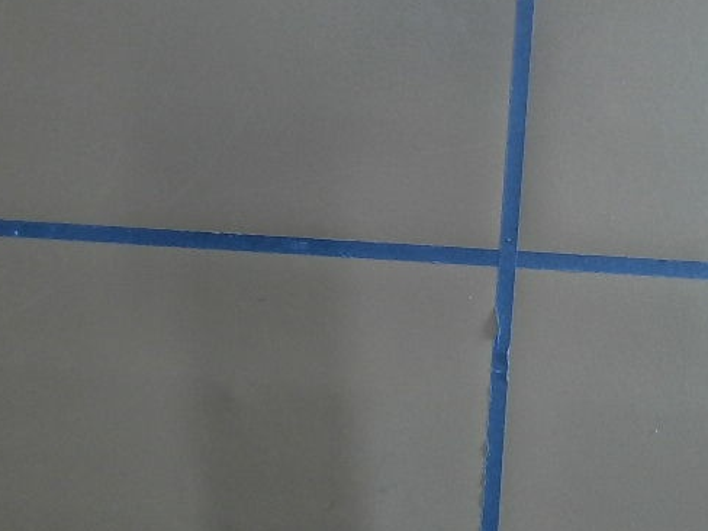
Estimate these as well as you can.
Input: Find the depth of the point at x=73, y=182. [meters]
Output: Around 0.405 m.
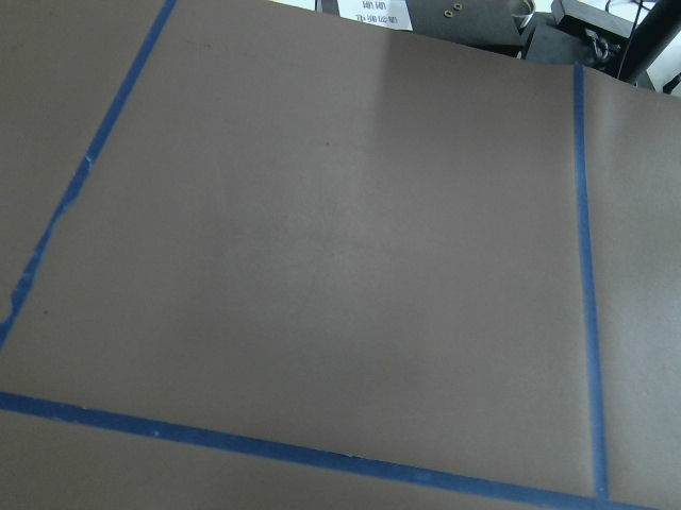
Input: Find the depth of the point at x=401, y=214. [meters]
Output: Around 0.395 m.
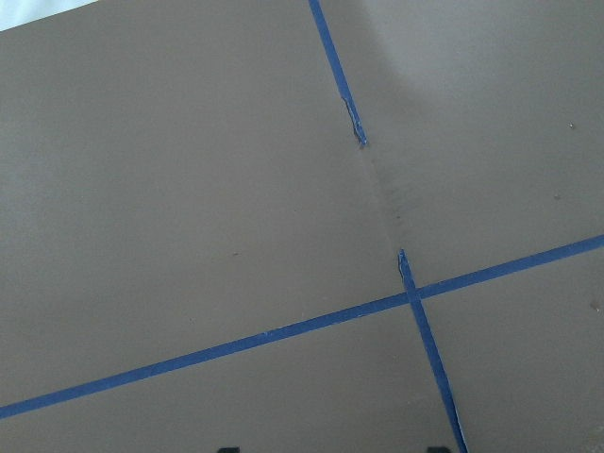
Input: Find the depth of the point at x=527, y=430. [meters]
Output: Around 0.355 m.
